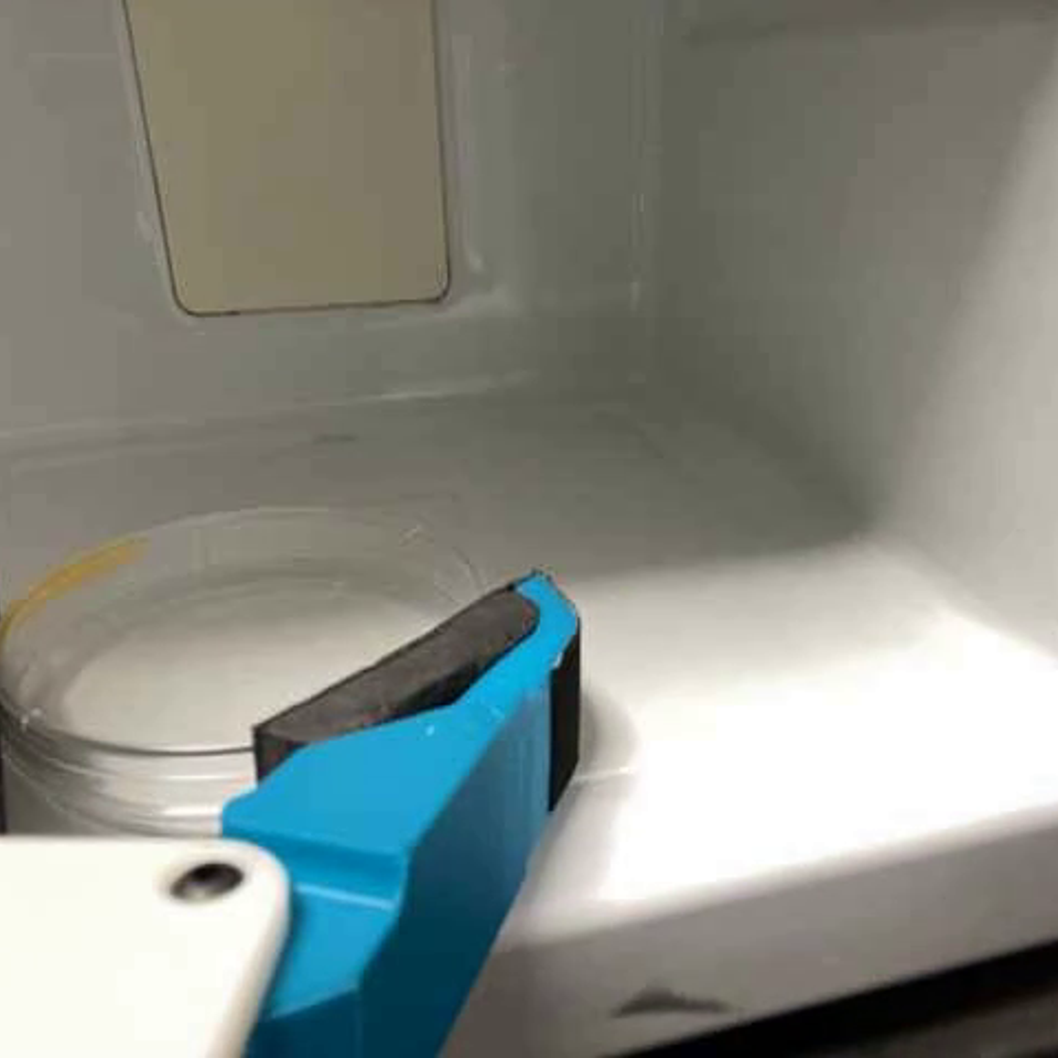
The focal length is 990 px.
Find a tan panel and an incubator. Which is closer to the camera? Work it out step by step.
Tan panel: at (294, 144), depth ~ 35.3 cm
Incubator: at (873, 375), depth ~ 26.3 cm
Comparison: 26.3 < 35.3
Answer: incubator
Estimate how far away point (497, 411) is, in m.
0.364
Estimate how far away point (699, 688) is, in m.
0.206
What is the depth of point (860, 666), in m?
0.210
